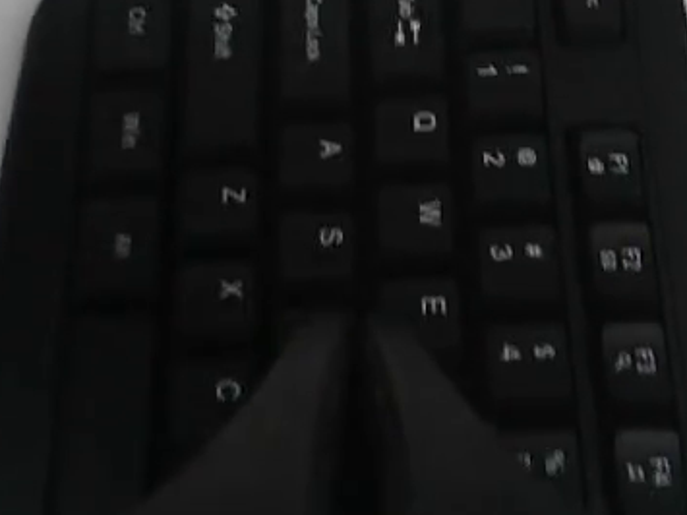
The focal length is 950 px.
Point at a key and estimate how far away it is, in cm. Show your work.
Position in the image: (117, 254)
Edge pixels: (118, 200), (118, 299)
Apparent size = 299 - 200 = 99 px
Actual size ≈ 1.9 cm
Depth = focal length · actual size / apparent size = 950 · 1.9 / 99 = 18.2 cm
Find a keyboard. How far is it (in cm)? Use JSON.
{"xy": [448, 144], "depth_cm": 18.6}
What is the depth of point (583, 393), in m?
0.170
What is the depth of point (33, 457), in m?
0.174
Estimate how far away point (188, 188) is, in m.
0.186
